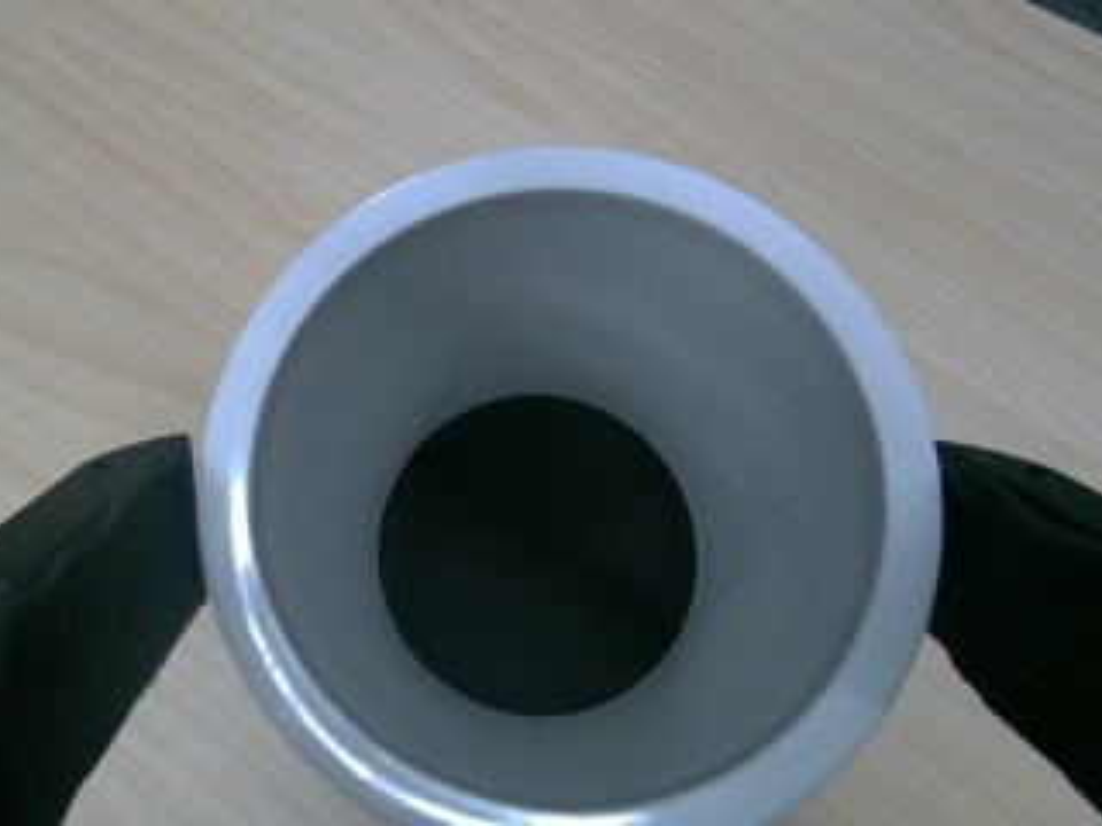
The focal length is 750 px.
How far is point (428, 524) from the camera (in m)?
0.161
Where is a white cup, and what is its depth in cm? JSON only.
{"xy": [576, 273], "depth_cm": 10.4}
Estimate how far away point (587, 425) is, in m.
0.162
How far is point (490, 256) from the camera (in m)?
0.100
